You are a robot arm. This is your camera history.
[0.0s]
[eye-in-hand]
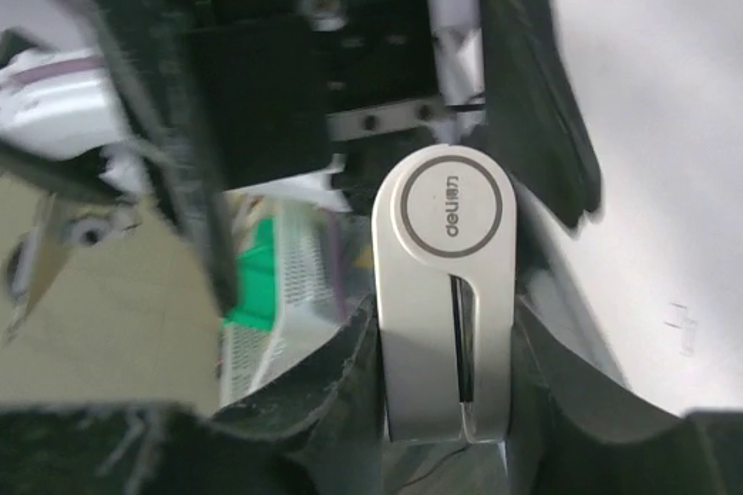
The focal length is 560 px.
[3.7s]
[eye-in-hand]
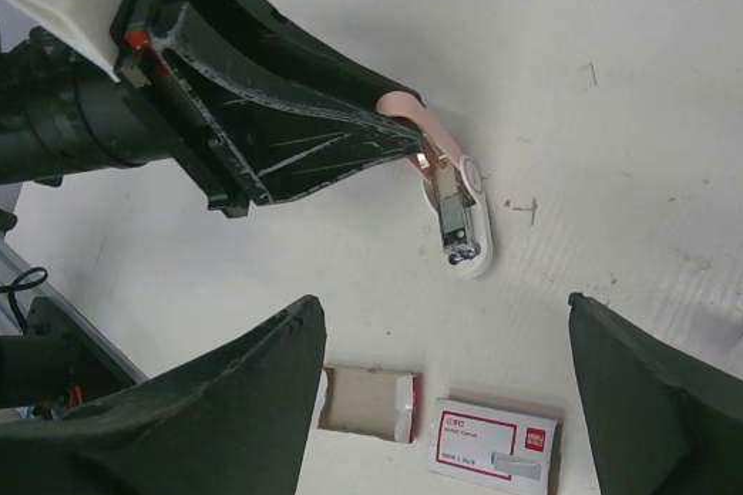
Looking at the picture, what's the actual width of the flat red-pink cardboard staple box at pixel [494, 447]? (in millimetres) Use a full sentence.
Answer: The flat red-pink cardboard staple box at pixel [494, 447] is approximately 37 millimeters in width.
